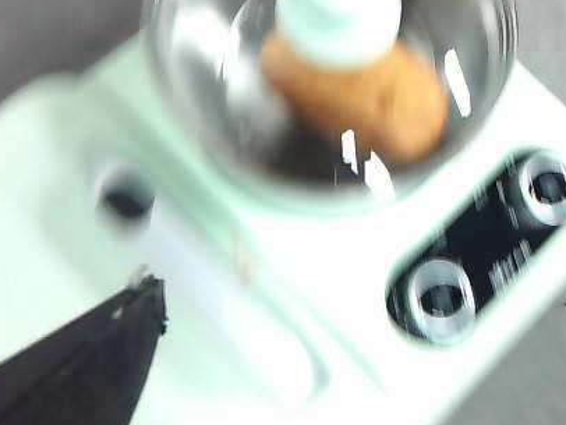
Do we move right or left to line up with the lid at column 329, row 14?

Left.

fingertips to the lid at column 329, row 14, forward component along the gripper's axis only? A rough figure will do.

130 millimeters.

